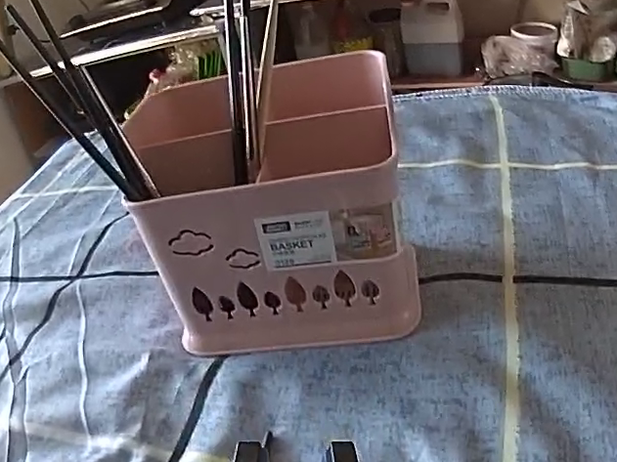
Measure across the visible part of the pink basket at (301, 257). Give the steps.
Real span ≈ 13.9 cm
Edge pixels: (138, 231), (397, 191)
Apparent span = √((397 − 138)² + (231 − 191)²) = 262 px
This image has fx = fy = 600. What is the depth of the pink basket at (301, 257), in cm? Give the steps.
Distance from the camera = focal length × real span / apparent span = 600 × 13.9 / 262 = 31.8 cm
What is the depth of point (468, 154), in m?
0.489
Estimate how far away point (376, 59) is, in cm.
32.7
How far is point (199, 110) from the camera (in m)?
0.361
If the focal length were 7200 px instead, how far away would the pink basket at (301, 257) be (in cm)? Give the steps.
Distance from the camera = focal length × real span / apparent span = 7200 × 13.9 / 262 = 382.0 cm
